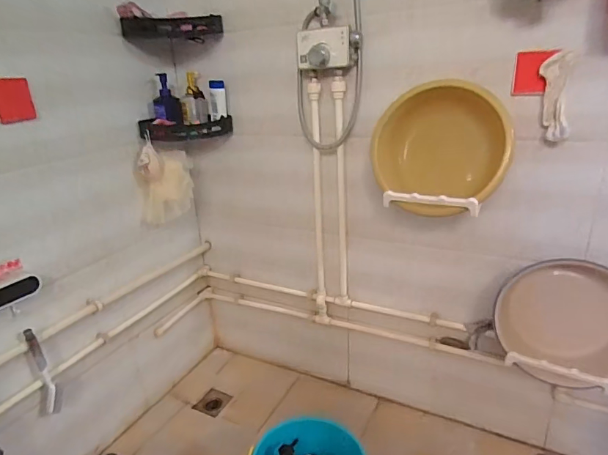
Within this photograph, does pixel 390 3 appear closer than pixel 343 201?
Yes

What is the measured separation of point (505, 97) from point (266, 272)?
35.28 inches

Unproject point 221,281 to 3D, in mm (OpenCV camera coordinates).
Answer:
(-323, 211, 1611)

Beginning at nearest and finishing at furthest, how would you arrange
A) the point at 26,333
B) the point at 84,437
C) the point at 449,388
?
the point at 26,333 < the point at 84,437 < the point at 449,388

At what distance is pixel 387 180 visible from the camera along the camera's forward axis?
1.07 meters

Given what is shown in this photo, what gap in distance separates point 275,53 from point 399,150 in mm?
449

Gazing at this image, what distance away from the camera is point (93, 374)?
3.773 feet

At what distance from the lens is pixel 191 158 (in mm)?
1389

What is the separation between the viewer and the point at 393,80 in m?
1.09

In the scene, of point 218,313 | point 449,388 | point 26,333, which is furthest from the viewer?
point 218,313

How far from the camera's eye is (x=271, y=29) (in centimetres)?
115.5

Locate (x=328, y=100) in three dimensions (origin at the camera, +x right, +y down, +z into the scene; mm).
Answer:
(67, -345, 1141)

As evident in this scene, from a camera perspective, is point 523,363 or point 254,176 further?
point 254,176

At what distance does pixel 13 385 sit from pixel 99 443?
1.305 feet

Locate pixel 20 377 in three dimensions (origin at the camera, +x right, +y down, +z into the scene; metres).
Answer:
(-0.676, 0.359, 0.968)

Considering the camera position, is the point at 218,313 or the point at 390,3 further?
the point at 218,313

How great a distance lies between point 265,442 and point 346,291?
0.53 m

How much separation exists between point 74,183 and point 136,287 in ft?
1.21

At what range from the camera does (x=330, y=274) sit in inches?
52.86

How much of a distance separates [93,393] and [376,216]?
95.4cm

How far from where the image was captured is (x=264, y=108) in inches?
49.71

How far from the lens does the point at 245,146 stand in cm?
134.2

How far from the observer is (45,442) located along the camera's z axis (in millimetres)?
1014
